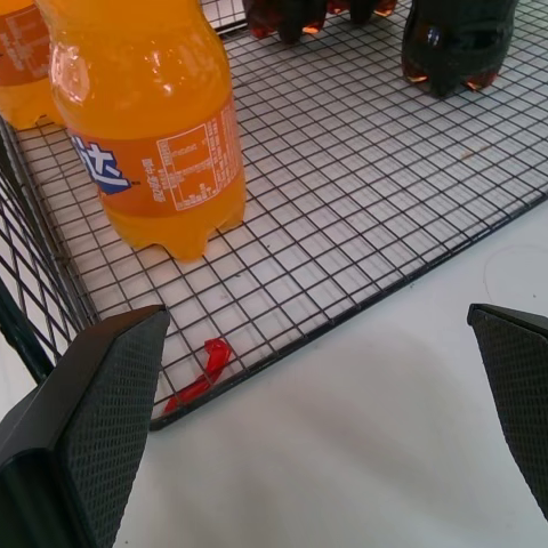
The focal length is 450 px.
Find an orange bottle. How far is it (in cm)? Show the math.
Position in the image: (145, 127)
Edge pixels: (72, 137), (234, 110)
Apparent size = sqrt((234 - 72)^2 + (137 - 110)^2) = 164 px
Real size: about 5.9 cm
Distance = focal length * real size / apparent size = 450 * 5.9 / 164 = 16.2 cm
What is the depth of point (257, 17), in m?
0.311
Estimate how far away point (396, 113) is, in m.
0.263
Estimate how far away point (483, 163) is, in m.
0.230
